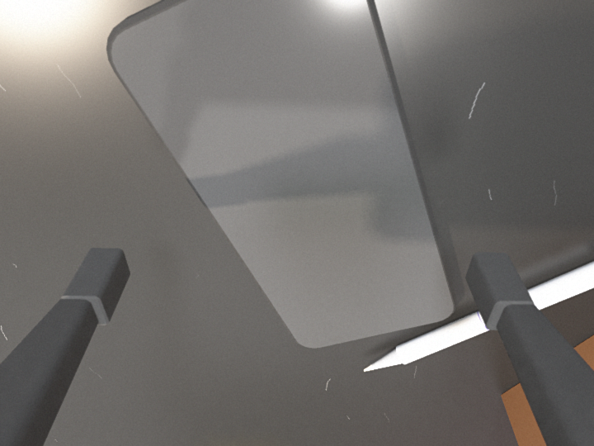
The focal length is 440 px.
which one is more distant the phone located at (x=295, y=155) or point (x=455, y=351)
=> point (x=455, y=351)
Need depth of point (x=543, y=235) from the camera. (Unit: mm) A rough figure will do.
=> 168
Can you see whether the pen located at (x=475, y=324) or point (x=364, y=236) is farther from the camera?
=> pen located at (x=475, y=324)
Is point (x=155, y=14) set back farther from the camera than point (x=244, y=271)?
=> no
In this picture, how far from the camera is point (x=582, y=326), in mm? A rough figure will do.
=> 201
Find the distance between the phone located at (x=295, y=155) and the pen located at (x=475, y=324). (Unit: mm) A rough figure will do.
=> 114
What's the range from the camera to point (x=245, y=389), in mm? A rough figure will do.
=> 243
